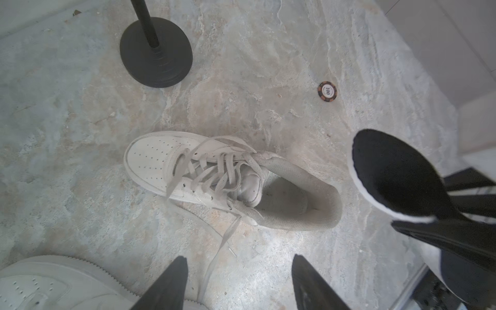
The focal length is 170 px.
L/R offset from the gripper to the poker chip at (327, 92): Right by 6.6 inches.
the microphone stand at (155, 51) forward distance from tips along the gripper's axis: 10.3 inches.
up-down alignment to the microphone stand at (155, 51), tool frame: Up by 4.4 inches.
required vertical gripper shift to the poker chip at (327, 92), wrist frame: Up by 2.0 inches.
